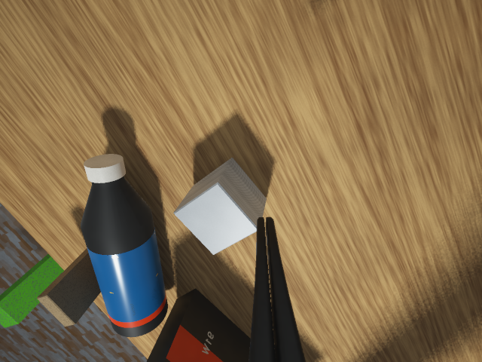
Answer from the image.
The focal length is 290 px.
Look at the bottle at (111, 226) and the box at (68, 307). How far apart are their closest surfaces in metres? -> 0.01 meters
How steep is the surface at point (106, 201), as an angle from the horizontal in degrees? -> 33 degrees
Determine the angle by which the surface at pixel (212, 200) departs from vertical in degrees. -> 90 degrees
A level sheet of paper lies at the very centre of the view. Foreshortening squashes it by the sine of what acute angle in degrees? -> 61 degrees
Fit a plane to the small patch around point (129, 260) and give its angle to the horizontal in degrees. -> 42 degrees
